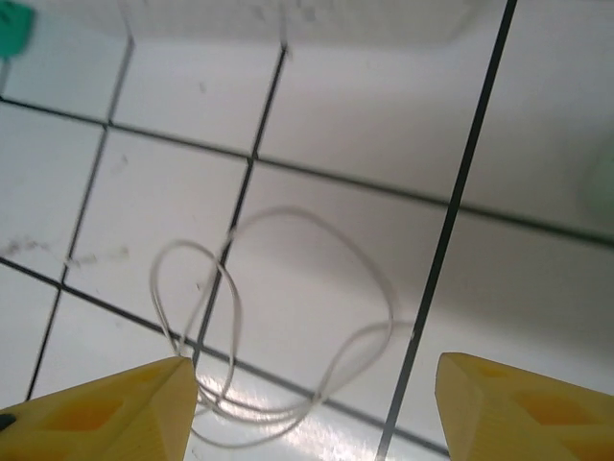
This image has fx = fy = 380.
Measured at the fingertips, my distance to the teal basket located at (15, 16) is 28.9 centimetres.
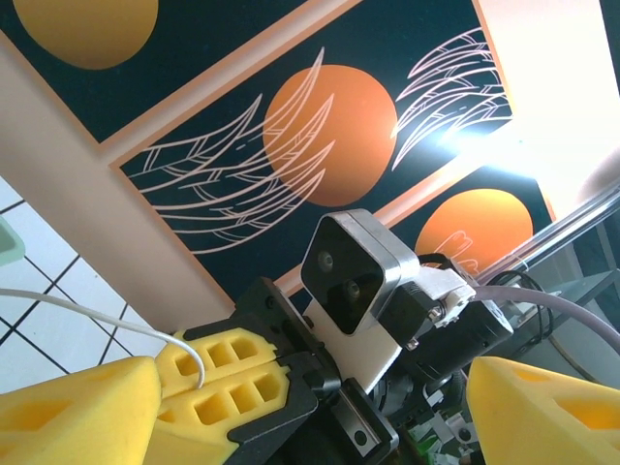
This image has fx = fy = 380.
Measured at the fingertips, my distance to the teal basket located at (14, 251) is 33.6 centimetres.
